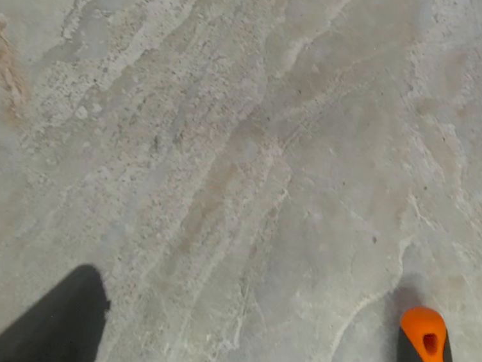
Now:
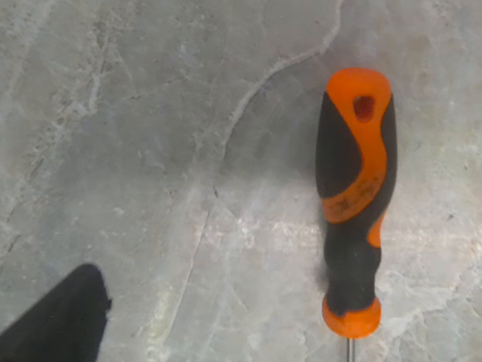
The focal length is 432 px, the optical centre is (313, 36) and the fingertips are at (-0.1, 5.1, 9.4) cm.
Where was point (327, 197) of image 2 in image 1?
out of view
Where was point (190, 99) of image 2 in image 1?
[303, 333]
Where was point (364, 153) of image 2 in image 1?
out of view
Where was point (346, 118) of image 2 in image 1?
[419, 351]
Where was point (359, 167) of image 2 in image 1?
out of view
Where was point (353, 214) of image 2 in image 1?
out of view
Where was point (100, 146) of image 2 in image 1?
out of view
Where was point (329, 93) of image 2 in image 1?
[403, 329]
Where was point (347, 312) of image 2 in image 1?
out of view
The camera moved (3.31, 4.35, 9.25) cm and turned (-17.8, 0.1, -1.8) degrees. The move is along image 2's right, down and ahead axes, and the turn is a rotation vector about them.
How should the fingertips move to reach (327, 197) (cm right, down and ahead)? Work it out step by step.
Match in image 1: out of view, so can't triangulate
Depth ≈ 13.2 cm
Right of the camera ≈ 0.4 cm
Down from the camera ≈ 4.6 cm
From the fingertips = (right, down, depth) - fingertips = (0.4, 4.6, 13.2) - (-0.1, 5.1, 9.4) = (0.5, -0.5, 3.8) cm
Between the fingers? no
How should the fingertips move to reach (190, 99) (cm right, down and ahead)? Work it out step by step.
Match in image 1: (303, 333)
Lens distortion: small
Corrected for the turn = (303, 333) rotated by (17.8, -0.1, 1.8) degrees = (298, 165)
Shift in x = 298 - 190 = 108 px
Pixels from centre = 298 - 313 = -15 px
Depth = (focal length * move right - pixels from centre * move ahead) / shift = (432 * 3.31 - (-15) * 9.25) / 108 = (1429.92 - (-138.75)) / 108 = 1568.67 / 108 = 14.5 cm
Right of the camera = (x - centre x) * depth / focal length = (190 - 313) * 14.5 / 432 = -4.1 cm
Down from the camera = (y - centre y) * depth / focal length = (99 - 36) * 14.5 / 432 = 2.1 cm
From the fingertips = (right, down, depth) - fingertips = (-4.1, 2.1, 14.5) - (-0.1, 5.1, 9.4) = (-4.0, -3.0, 5.1) cm
Between the fingers? no
